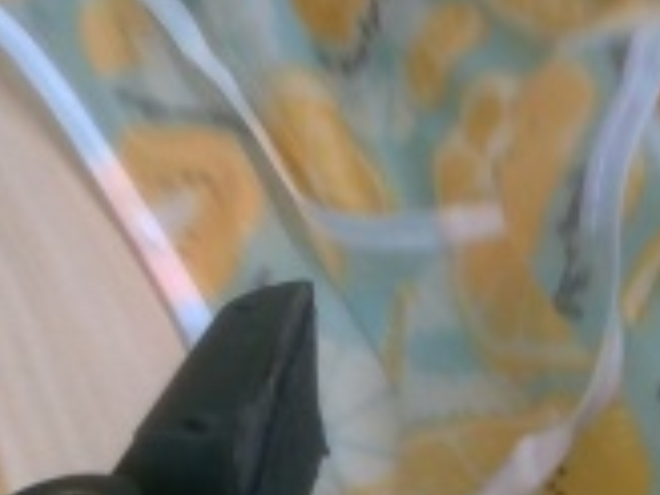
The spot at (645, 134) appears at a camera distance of 19 cm.
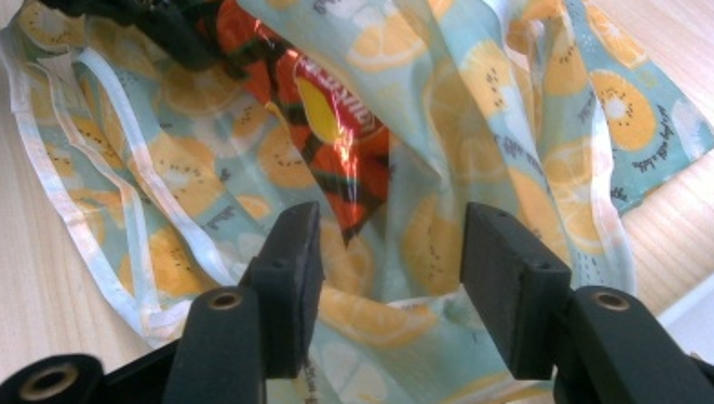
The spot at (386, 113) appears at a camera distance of 13 cm.
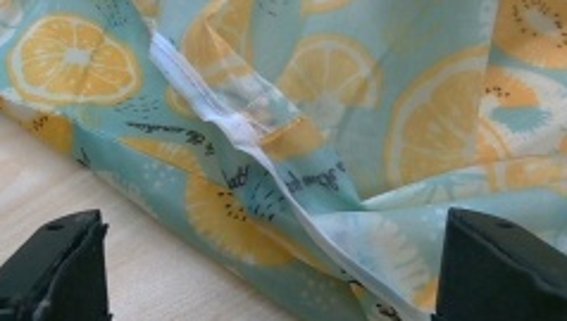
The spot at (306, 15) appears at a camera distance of 16 cm.
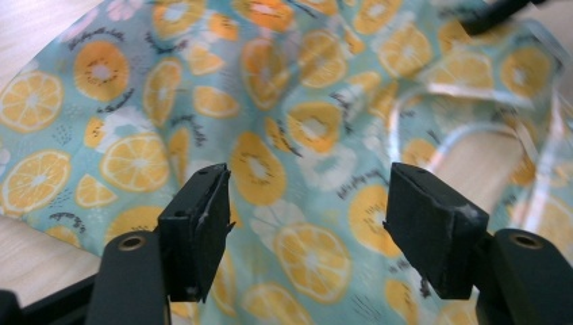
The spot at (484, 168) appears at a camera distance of 24 cm.
